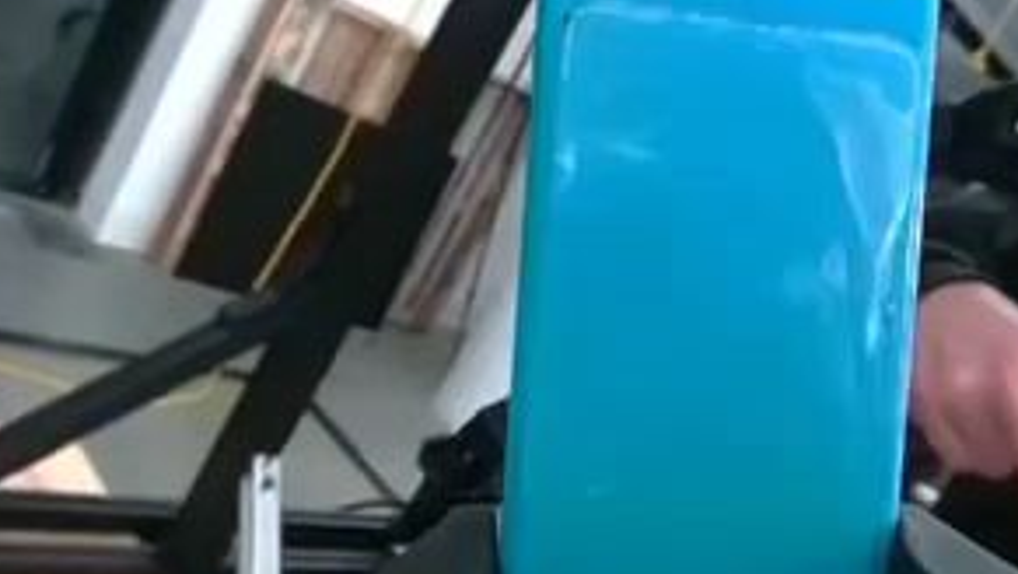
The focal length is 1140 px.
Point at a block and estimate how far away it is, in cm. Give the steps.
Position in the image: (736, 78)
Edge pixels: (517, 306), (912, 335)
Size in the image = √((912 − 517)² + (335 − 306)²) = 396 px
Actual size ≈ 3.4 cm
Depth = focal length × actual size ÷ size in the image = 1140 × 3.4 ÷ 396 = 9.8 cm
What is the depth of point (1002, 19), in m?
4.370
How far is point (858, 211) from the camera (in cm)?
9.6
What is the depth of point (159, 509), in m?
0.779
